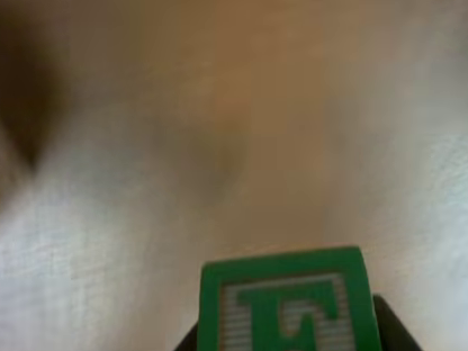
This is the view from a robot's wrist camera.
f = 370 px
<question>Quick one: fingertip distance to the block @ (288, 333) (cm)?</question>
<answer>3.0 cm.</answer>
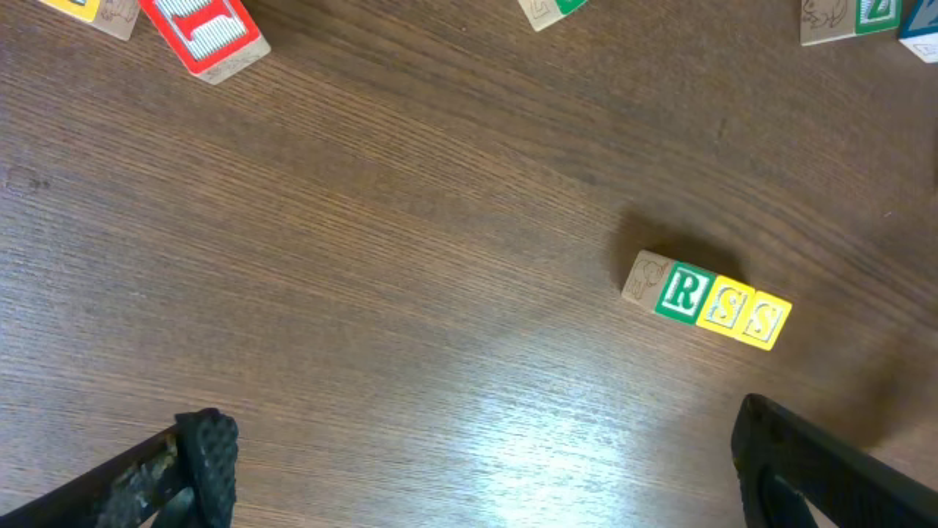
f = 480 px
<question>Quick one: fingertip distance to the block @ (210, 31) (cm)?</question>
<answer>16.8 cm.</answer>
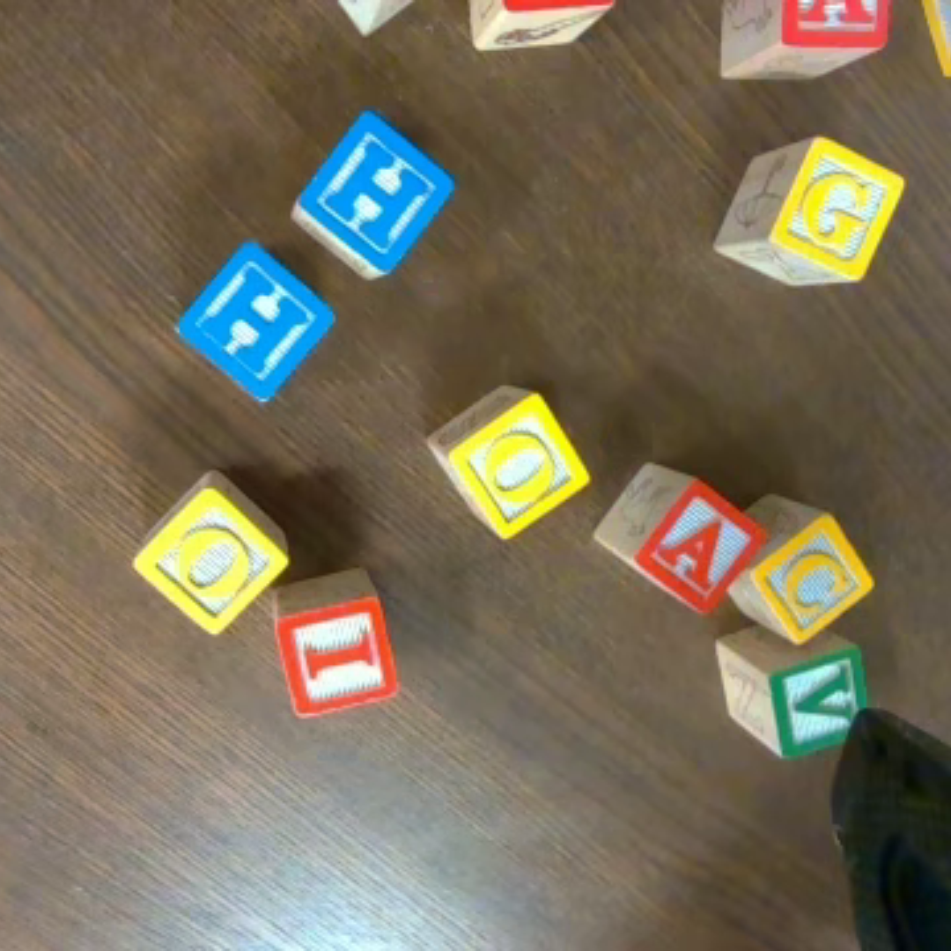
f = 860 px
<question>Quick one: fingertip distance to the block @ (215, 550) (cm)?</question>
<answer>14.0 cm.</answer>
